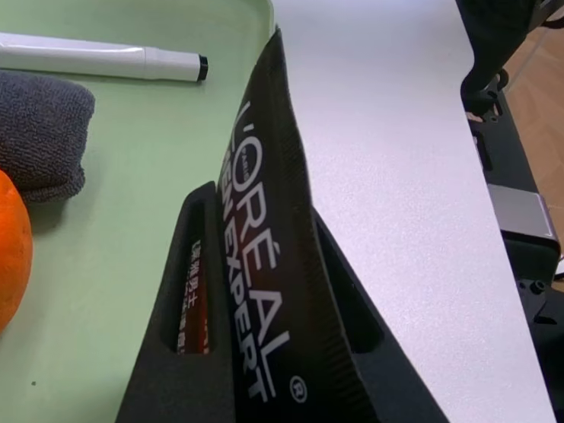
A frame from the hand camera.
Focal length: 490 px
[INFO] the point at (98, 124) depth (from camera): 245 mm
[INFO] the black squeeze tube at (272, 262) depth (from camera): 91 mm
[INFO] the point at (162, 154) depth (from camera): 247 mm
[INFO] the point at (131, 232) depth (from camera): 216 mm
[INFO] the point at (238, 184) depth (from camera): 99 mm
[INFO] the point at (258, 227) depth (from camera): 93 mm
